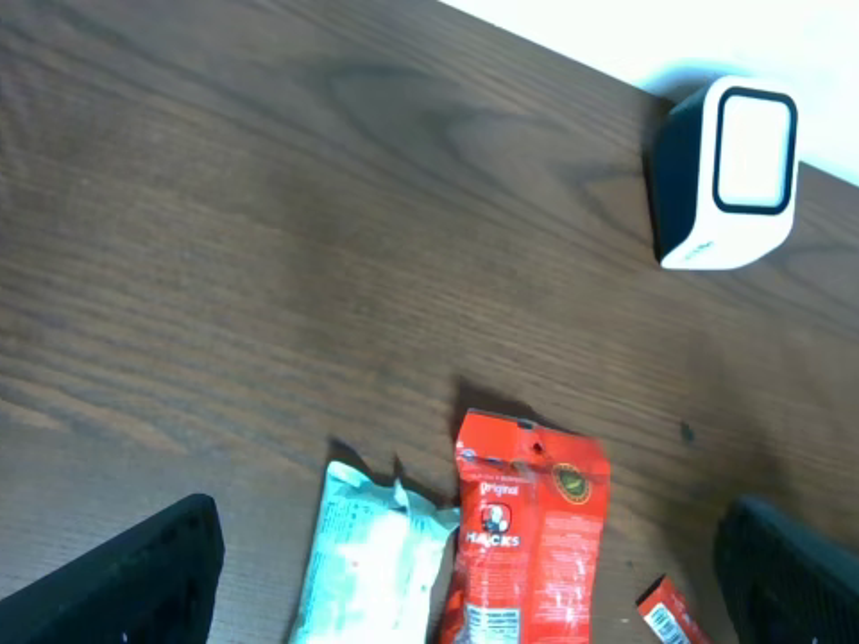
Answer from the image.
Suppose a robot labels objects in order along a horizontal pass, and the slim red packet near (664,610) gets an earlier label than the larger red snack packet near (534,467). Did it start at the left or right?
=> Right.
If you faced the camera, which of your ears, right or left, would be nearer to the slim red packet near (664,610)?
=> Left.
Which of the gripper's sides, right or left, faces the larger red snack packet near (534,467) from the wrist camera's view?
=> Right.
